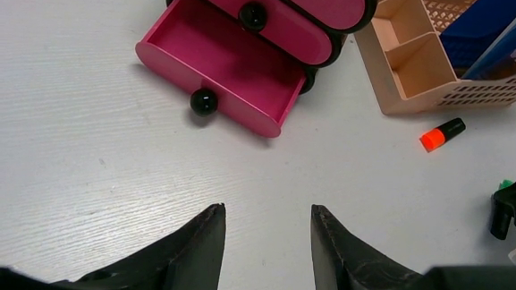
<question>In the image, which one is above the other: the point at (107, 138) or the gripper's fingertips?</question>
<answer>The point at (107, 138).</answer>
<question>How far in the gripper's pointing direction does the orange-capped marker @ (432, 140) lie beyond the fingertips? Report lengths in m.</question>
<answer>Approximately 0.291m.</answer>
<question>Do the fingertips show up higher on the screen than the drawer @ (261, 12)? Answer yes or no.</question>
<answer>No.</answer>
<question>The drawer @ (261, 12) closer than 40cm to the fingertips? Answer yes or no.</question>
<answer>Yes.</answer>
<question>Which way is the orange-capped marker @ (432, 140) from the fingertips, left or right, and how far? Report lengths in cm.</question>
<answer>23.3cm right.</answer>
